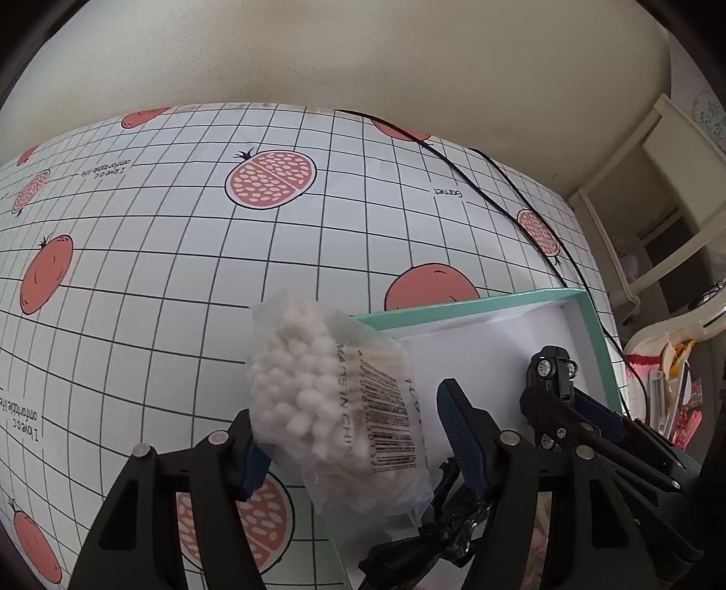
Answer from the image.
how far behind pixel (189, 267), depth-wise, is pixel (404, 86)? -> 12.4 centimetres
